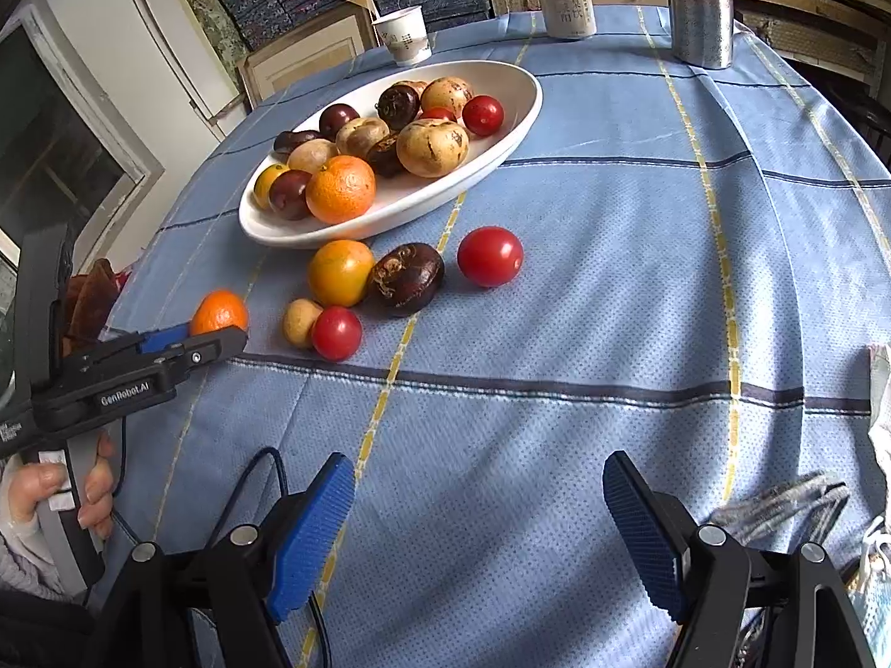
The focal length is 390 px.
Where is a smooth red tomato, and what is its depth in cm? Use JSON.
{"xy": [483, 112], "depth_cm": 23.4}
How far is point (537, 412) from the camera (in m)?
0.159
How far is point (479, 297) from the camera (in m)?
0.195
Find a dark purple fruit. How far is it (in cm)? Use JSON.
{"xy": [406, 279], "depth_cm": 18.6}
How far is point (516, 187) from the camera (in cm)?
23.0
